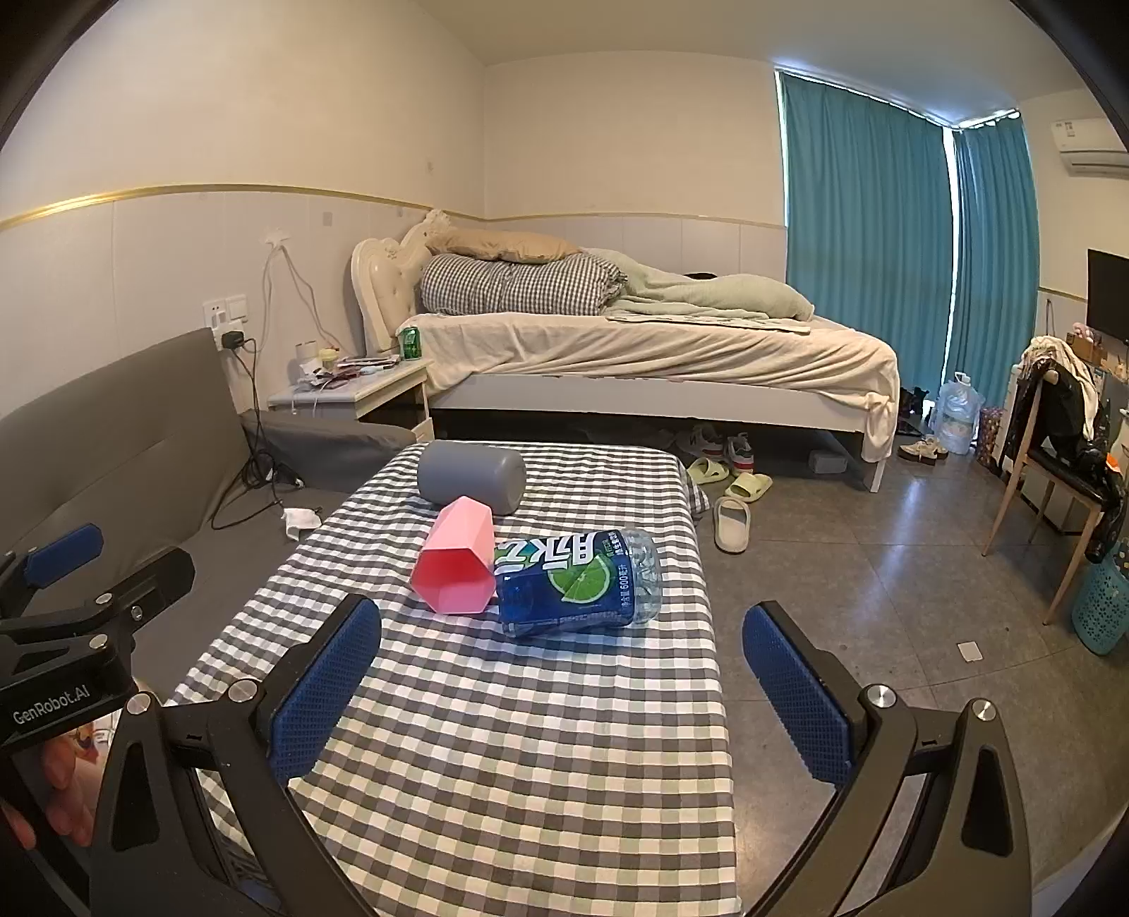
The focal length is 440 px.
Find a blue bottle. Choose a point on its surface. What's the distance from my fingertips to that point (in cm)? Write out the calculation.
Where the fingertips would meet: pixel (565, 593), depth: about 12.9 cm
Blue bottle: pixel (586, 580), depth: about 27.6 cm
Forward = object depth - fingertip depth = 27.6 - 12.9 = 14.7 cm
Right of the fingertips: about 1.4 cm
Down from the fingertips: about 3.3 cm
Total distance = sqrt(forward^2 + right^2 + down^2) = sqrt(14.7^2 + 1.4^2 + 3.3^2) = 15.1 cm
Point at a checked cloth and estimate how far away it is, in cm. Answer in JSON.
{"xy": [487, 772], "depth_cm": 20.1}
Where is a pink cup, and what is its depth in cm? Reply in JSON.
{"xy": [452, 578], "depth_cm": 31.0}
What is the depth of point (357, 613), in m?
0.093
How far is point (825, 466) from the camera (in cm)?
163.3
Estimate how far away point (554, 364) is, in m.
1.534
